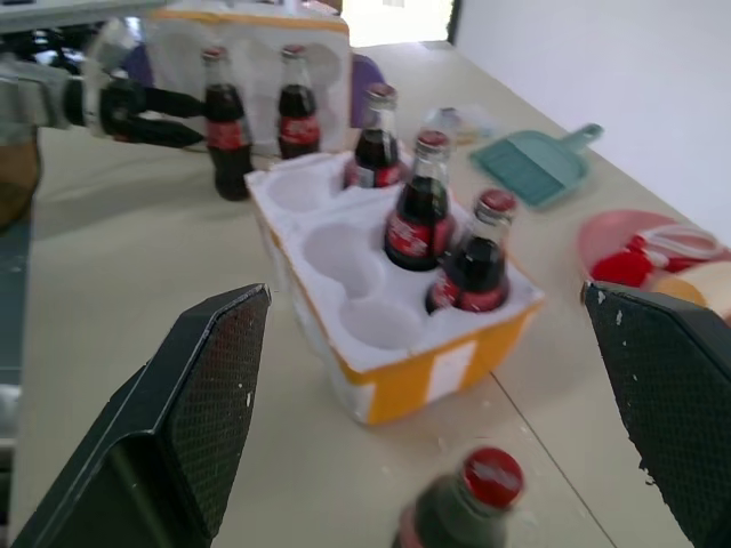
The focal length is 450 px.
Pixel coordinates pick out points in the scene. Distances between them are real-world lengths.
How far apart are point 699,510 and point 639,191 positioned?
0.704 metres

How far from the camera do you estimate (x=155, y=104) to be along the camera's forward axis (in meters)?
0.483

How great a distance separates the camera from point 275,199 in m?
0.428

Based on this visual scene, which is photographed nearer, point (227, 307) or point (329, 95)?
point (227, 307)

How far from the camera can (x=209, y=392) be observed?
2.73 inches

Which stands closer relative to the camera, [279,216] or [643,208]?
[279,216]

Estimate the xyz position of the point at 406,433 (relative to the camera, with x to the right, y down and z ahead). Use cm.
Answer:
(3.9, 13.5, 38.2)

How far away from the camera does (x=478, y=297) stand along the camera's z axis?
33.8 cm

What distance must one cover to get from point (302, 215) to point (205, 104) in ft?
0.654

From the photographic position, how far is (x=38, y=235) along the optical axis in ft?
1.715

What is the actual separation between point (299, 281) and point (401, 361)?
0.351 feet

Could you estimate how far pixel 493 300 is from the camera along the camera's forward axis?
1.124 feet

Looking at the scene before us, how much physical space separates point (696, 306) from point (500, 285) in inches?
10.54

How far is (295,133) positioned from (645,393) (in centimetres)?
50.3

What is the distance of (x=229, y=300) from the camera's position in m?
0.085

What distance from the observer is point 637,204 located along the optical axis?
62.9 centimetres

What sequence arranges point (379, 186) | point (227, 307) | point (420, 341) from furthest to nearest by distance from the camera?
point (379, 186)
point (420, 341)
point (227, 307)

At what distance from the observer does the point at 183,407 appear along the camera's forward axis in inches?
2.42

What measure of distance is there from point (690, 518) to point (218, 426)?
0.242ft

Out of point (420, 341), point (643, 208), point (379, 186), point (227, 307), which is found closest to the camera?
point (227, 307)

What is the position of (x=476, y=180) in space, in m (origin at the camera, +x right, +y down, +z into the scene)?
(0.166, -0.133, 0.641)

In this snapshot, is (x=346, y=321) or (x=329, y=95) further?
(x=329, y=95)

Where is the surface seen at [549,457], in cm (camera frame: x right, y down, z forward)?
(15.9, 15.4, 37.6)
